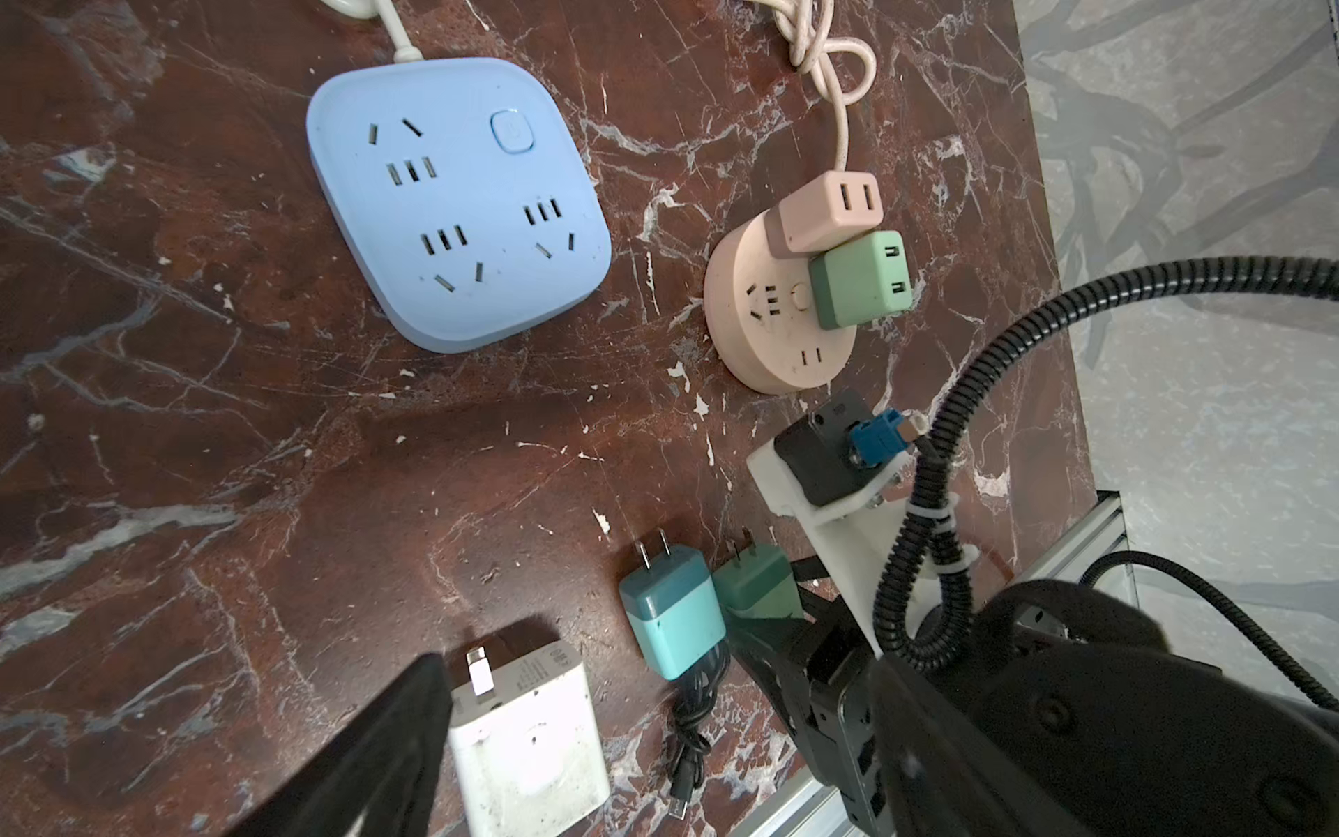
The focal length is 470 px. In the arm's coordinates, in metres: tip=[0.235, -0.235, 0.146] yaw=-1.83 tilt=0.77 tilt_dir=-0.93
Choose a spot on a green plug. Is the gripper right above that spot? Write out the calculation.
Green plug: pixel (858, 274)
Where the gripper would land: (503, 569)
Offset right in the image ~ 0.165 m
Offset up in the image ~ 0.139 m
Image right, in the arm's axes = (cos(yaw), sin(yaw)) = (cos(-1.83), sin(-1.83)) = (-0.256, -0.967)
Image up, in the arm's axes = (-sin(yaw), cos(yaw)) = (0.967, -0.256)
Move = offset right * image right + offset up * image up = 0.165 * (-0.256, -0.967) + 0.139 * (0.967, -0.256) = (0.092, -0.195) m
Target = tip + move = (0.235, -0.235) + (0.092, -0.195) = (0.327, -0.430) m
Distance to move = sqrt(0.092**2 + (-0.195)**2) = 0.216 m
Lined up (within 0.02 m)? 0.216 >= 0.02, so no
